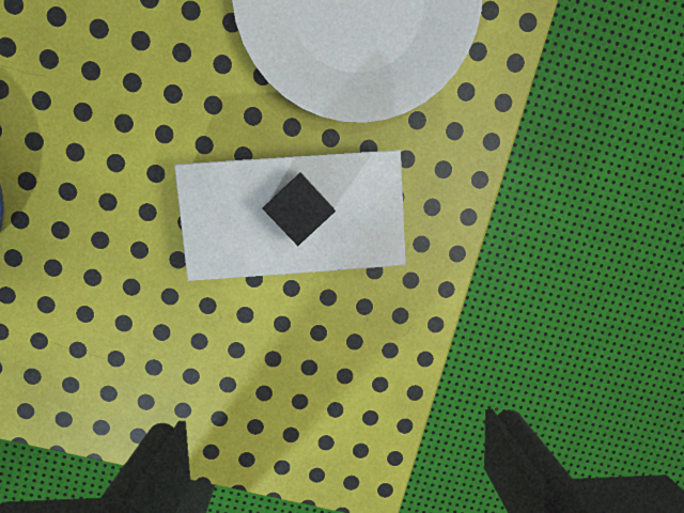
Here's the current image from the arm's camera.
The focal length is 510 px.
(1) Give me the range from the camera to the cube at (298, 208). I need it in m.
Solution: About 0.319 metres
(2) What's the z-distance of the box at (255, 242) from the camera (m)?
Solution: About 0.355 metres
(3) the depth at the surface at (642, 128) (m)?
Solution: About 1.112 metres
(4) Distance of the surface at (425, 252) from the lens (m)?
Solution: About 0.410 metres
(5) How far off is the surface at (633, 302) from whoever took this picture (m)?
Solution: About 1.173 metres
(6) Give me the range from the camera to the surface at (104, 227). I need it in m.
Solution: About 0.395 metres
